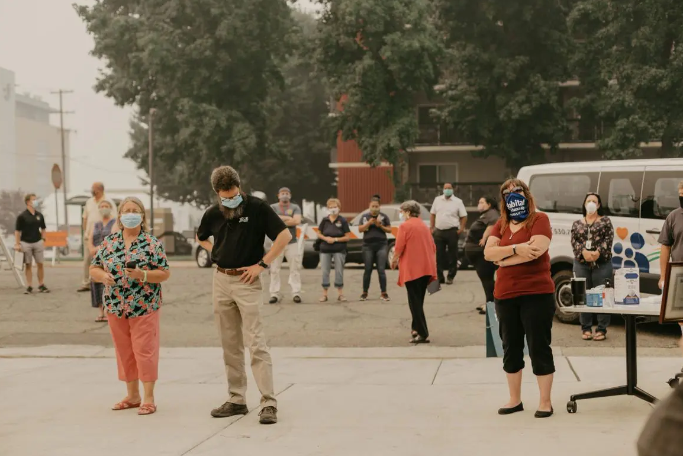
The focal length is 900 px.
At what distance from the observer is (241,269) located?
689cm

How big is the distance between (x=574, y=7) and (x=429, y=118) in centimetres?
938

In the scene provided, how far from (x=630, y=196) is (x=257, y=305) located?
248 inches

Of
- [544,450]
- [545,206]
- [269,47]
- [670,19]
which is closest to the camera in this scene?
[544,450]

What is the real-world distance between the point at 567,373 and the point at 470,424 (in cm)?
230

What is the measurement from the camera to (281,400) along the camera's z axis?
766cm

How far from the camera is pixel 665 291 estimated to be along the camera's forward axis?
20.0 ft

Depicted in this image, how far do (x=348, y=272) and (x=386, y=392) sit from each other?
41.8 ft

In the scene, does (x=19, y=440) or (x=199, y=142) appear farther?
(x=199, y=142)

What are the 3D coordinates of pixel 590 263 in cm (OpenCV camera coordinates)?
(297, 43, 1066)

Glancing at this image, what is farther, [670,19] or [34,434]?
[670,19]

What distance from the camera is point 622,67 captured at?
31827mm

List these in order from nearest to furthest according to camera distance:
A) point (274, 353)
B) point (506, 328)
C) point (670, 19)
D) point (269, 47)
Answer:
point (506, 328)
point (274, 353)
point (670, 19)
point (269, 47)

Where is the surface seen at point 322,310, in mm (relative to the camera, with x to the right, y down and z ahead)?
(-302, 1287, 14076)

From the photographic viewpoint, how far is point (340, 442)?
6114 millimetres

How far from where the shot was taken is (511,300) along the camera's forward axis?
22.1ft

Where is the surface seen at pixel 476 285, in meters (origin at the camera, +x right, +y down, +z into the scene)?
(2.51, 1.07, 16.64)

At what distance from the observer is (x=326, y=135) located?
4230cm

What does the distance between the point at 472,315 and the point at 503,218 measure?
21.1 ft

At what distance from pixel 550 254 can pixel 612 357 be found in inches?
116

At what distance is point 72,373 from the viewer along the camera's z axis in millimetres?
9193

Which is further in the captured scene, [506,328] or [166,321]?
[166,321]

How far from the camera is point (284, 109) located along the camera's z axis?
4827 centimetres
